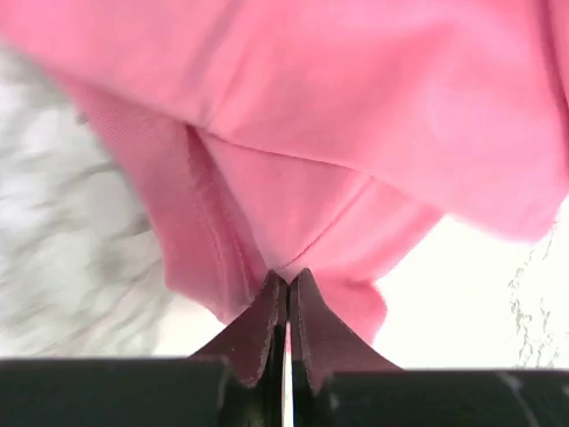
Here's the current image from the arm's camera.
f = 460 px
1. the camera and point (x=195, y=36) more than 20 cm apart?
no
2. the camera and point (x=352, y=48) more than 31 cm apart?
no
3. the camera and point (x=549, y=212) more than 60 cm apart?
no
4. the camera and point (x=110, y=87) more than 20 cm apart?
no
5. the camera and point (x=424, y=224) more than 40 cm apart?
no
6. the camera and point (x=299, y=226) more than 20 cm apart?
no
